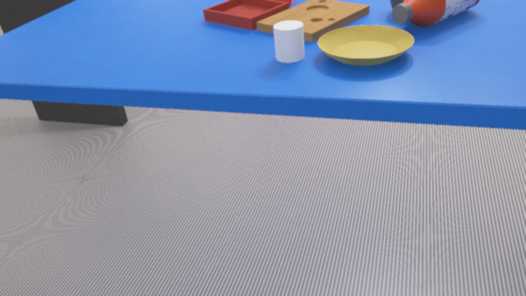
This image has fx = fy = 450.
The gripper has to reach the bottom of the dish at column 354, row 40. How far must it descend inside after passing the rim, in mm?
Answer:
18
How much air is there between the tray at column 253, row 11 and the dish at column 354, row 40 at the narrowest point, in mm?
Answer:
162
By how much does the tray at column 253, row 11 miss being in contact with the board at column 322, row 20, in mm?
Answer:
6
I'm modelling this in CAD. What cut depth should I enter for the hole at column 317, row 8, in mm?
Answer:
5
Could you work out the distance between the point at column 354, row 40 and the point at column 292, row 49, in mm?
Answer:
115
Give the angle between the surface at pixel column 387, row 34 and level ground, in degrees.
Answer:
40
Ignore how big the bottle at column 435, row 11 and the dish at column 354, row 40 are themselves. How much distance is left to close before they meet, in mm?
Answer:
22
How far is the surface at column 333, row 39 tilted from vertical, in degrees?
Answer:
49
